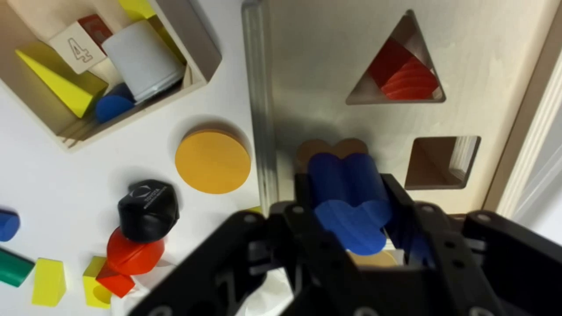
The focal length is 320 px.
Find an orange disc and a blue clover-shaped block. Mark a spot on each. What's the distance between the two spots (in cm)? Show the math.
Orange disc: pixel (213, 163), depth ≈ 30.4 cm
Blue clover-shaped block: pixel (350, 196), depth ≈ 14.4 cm
Offset across the image ≈ 9.7 cm
Depth offset = 30.4 − 14.4 = 16.0 cm
Straight-line distance = √(offset across the image² + depth offset²) = √(9.7² + 16.0²) = 18.7 cm
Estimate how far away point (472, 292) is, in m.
0.076
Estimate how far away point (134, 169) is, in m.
0.330
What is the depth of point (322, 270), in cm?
8.6
